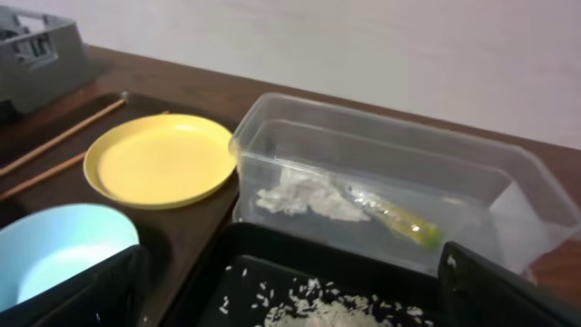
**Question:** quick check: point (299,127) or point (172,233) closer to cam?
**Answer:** It's point (172,233).

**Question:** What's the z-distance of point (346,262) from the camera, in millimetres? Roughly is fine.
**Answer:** Point (346,262) sits about 273 millimetres away.

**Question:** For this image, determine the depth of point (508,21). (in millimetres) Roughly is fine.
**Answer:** It's roughly 466 millimetres from the lens.

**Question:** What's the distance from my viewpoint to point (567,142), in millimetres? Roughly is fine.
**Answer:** About 547 millimetres from the camera.

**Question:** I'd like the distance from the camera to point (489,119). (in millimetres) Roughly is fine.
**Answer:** Estimated at 560 millimetres.

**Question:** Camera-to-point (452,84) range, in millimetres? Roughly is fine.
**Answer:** 541 millimetres or so.

